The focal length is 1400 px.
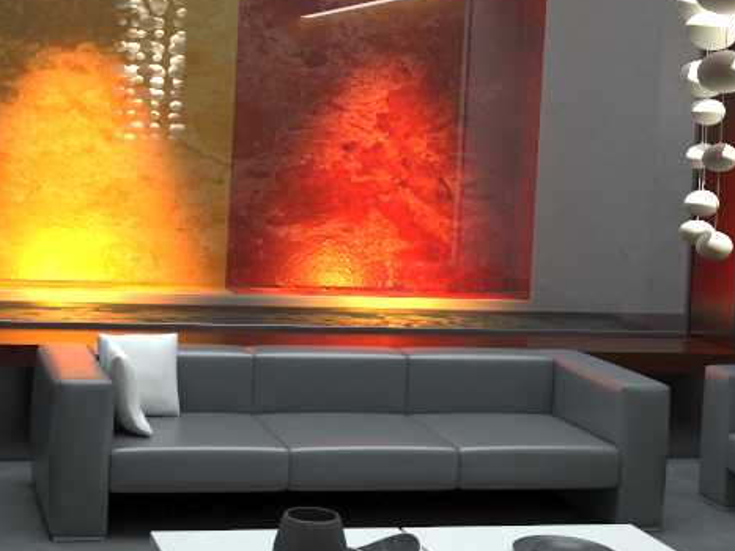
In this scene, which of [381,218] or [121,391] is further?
[381,218]

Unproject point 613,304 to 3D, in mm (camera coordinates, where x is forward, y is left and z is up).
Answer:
(8303, -1404, -158)

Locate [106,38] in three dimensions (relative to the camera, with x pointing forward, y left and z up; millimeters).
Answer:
(7184, 1368, 1242)

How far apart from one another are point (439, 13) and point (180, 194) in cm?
177

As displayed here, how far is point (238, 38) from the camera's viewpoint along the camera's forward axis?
741 centimetres

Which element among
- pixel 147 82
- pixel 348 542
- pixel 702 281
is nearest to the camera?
pixel 348 542

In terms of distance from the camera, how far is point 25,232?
7.18 metres

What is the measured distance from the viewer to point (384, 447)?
605 cm

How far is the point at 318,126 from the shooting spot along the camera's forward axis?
7612 mm

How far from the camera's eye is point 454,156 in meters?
7.88

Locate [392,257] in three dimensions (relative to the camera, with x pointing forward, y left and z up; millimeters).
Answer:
(7838, -136, 103)

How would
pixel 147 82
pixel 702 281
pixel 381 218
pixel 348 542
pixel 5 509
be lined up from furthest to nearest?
pixel 702 281, pixel 381 218, pixel 147 82, pixel 5 509, pixel 348 542

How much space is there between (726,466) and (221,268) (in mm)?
2706

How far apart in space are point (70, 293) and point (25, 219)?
0.46 meters

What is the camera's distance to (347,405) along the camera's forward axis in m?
6.69

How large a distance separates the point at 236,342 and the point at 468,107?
1.91 m

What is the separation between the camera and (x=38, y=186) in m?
7.17

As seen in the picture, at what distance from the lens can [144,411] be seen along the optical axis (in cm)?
623

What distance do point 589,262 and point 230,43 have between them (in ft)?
8.03

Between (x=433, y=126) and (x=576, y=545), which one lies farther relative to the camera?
(x=433, y=126)

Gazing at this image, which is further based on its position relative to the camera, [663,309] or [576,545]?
[663,309]

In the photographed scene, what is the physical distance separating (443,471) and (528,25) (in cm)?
293

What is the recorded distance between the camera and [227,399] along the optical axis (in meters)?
6.50
